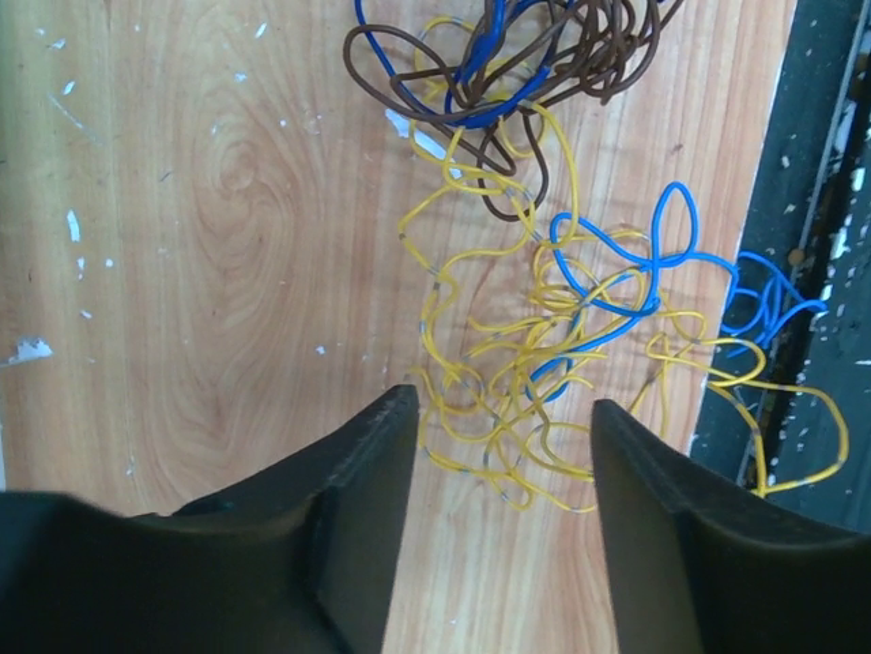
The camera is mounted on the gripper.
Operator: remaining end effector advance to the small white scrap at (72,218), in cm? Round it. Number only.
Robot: 5
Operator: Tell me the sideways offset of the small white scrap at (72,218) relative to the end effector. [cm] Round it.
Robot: 13 left
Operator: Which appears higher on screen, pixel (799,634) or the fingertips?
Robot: the fingertips
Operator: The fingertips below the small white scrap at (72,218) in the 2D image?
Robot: yes
